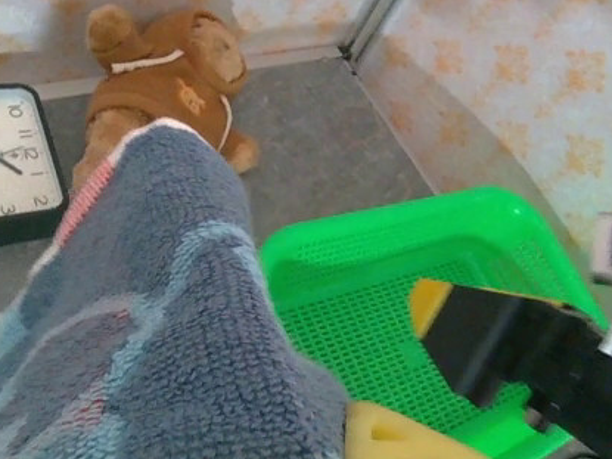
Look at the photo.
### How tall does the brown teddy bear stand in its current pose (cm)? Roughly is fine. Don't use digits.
thirteen centimetres

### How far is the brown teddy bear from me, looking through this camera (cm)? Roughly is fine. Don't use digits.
fifty-seven centimetres

